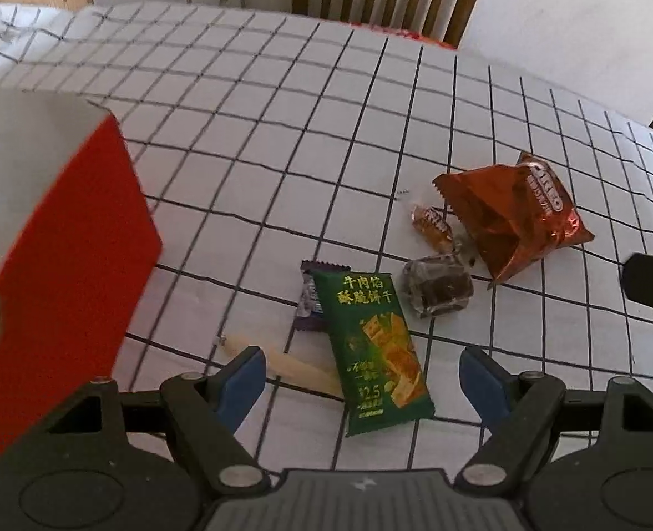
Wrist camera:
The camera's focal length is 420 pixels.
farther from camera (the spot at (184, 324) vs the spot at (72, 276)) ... the spot at (184, 324)
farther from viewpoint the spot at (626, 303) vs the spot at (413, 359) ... the spot at (626, 303)
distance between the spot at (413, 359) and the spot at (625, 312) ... 179 mm
